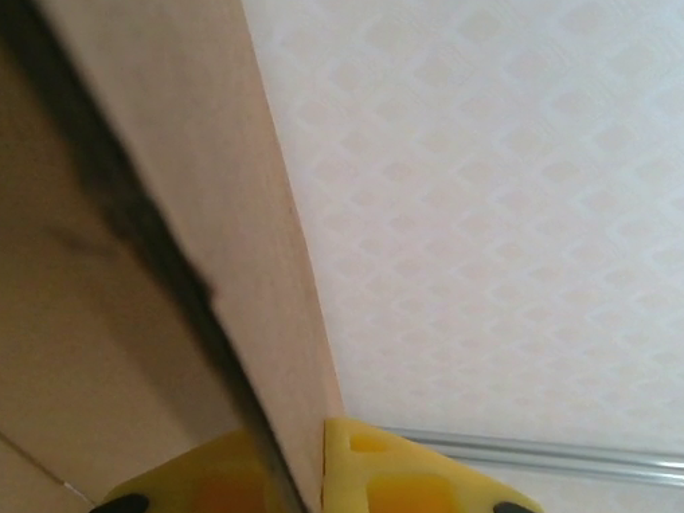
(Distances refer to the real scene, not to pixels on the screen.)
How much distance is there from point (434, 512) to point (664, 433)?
0.787 m

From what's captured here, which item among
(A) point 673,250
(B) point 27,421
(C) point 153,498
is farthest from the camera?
(A) point 673,250

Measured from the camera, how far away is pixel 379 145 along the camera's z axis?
1.588 feet

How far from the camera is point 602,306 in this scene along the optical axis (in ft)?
1.861

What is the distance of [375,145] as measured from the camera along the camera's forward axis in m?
0.485

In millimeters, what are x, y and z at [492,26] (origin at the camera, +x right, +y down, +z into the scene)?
(109, -168, 395)

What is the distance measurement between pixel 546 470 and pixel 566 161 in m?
0.520

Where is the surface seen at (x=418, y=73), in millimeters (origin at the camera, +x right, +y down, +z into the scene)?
(61, -147, 430)

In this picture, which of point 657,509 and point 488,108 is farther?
point 657,509

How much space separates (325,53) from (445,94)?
10.3 cm

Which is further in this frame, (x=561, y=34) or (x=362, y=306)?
(x=362, y=306)

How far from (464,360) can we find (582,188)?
0.953 ft

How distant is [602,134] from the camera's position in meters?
0.436

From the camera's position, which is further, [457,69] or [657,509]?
[657,509]

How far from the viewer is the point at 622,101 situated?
414mm

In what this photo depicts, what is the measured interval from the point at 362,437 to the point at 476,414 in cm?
74.1

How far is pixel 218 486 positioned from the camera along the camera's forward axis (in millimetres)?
69

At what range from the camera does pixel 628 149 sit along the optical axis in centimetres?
44.0

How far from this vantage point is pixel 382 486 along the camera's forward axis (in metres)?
0.070

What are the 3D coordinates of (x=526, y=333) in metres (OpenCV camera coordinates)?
(0.215, 0.091, 0.622)

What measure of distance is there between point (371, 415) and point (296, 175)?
465 millimetres

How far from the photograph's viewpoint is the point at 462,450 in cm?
81.0

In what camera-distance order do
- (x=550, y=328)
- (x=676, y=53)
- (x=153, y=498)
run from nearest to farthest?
(x=153, y=498) → (x=676, y=53) → (x=550, y=328)
